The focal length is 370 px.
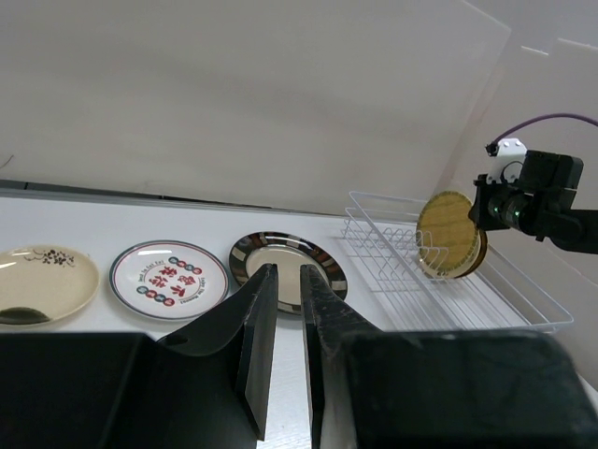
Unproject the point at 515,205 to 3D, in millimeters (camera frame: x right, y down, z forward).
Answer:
(325, -37, 552)

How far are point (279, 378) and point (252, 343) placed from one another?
1.464 feet

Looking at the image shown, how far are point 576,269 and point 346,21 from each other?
2.317 feet

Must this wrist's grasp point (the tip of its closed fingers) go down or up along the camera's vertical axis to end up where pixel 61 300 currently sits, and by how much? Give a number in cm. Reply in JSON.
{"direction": "down", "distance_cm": 7.8}

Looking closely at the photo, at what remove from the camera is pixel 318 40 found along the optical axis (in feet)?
2.331

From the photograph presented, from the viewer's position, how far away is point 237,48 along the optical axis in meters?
0.662

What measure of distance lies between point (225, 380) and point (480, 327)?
2.649 ft

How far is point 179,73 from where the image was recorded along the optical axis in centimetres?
65.1

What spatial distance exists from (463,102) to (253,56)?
576 mm

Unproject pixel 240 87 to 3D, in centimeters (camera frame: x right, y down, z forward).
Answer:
(-11.9, -27.6, 70.6)

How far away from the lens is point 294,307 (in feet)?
1.957

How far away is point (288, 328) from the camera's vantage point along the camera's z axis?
0.577m

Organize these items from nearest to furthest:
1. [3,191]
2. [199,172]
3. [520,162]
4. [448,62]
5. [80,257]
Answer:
[80,257]
[520,162]
[3,191]
[199,172]
[448,62]

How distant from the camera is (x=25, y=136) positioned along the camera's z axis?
617mm

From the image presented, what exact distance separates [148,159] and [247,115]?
21.6 centimetres

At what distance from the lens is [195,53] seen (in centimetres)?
64.2

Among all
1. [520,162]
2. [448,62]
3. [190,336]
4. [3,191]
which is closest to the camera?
[190,336]

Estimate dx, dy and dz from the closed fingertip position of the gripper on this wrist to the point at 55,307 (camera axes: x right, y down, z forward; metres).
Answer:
(-0.316, 0.085, 0.324)

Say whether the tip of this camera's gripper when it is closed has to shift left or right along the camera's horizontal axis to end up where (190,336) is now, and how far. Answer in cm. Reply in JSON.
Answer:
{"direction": "left", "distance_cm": 1.7}

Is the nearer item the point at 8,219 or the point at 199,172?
the point at 8,219

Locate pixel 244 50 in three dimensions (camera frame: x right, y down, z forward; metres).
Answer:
(-0.106, -0.331, 0.668)

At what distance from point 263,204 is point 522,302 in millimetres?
662

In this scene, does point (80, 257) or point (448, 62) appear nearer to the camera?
point (80, 257)

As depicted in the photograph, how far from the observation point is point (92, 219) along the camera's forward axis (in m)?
0.637

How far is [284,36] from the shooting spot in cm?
68.1

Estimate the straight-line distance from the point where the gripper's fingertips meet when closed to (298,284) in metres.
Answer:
0.519

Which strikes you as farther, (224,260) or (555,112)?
(555,112)
